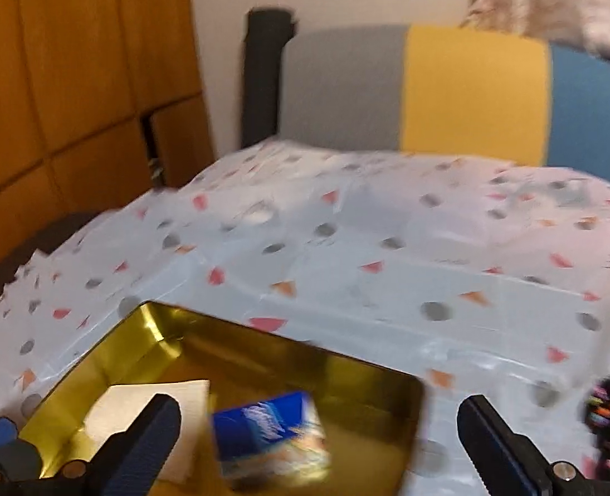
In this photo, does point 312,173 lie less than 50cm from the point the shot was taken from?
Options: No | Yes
No
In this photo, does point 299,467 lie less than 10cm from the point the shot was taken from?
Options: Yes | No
No
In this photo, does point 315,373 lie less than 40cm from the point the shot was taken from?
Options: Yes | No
Yes
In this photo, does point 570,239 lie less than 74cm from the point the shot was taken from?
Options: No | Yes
Yes
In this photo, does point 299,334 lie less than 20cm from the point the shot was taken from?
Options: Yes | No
No
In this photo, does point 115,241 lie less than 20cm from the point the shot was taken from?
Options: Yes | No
No
